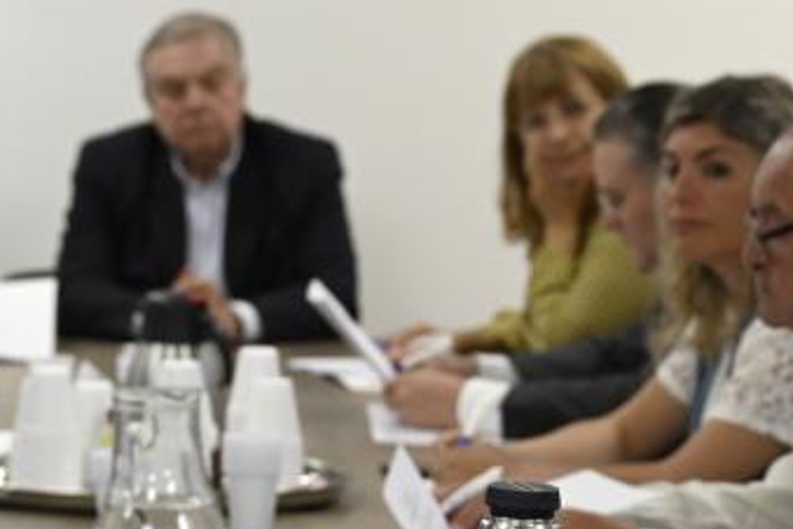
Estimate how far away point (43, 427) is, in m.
3.584
